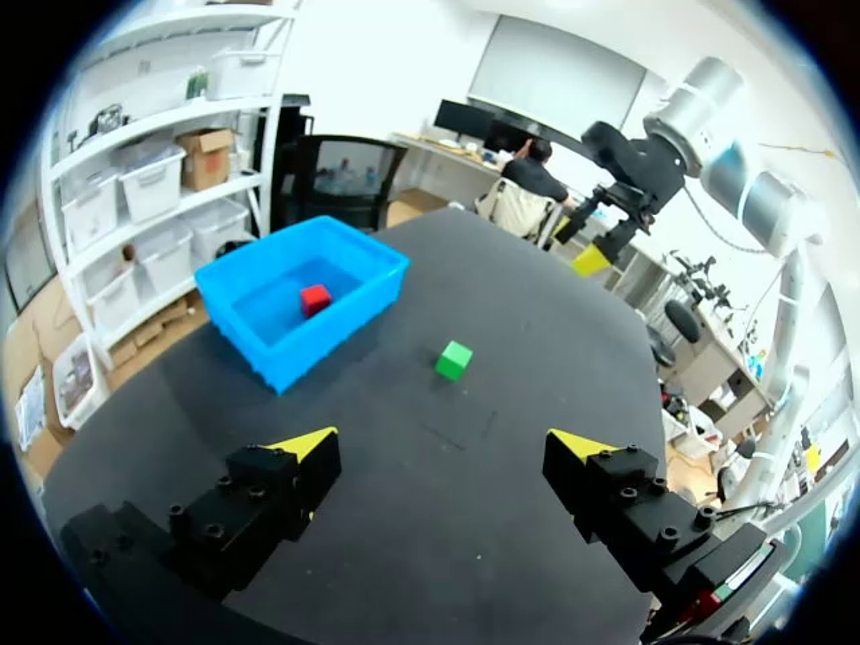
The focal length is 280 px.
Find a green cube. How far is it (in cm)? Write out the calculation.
Position in the image: (454, 359)
Edge pixels: (445, 376), (461, 344)
Span in pixels = sqrt((461 - 445)**2 + (376 - 344)**2) = 36 px
Actual span ~ 4.3 cm
Depth = focal length * actual span / span in pixels = 280 * 4.3 / 36 = 33.4 cm
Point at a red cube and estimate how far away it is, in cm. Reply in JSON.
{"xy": [316, 297], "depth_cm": 31.4}
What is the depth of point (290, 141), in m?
1.246
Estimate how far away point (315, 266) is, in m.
0.402
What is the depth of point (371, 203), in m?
1.142
